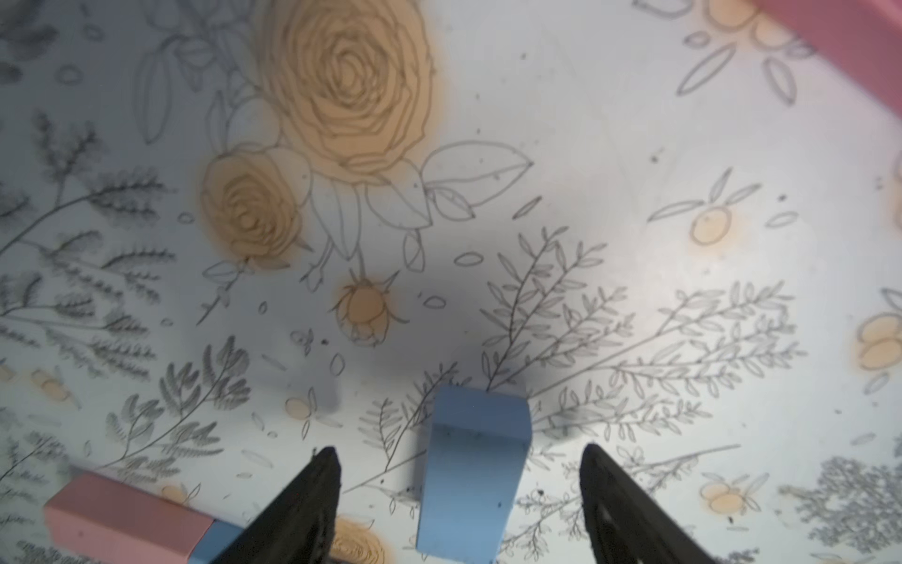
<question>Going sideways from the right border of the picture to the light blue block near (480, 437), would the path cross the pink block near (108, 521)'s horizontal position?</question>
<answer>No.</answer>
<question>First claim: the pink block near (108, 521) is closer to the camera than the light blue block near (480, 437). Second claim: the light blue block near (480, 437) is closer to the camera than the pink block near (108, 521). Which should be accepted, the second claim or the first claim?</question>
<answer>The second claim.</answer>
<question>Which direction, right or left, would you tug the pink block near (108, 521) to get it farther from the middle of the image?</question>
<answer>Left.</answer>
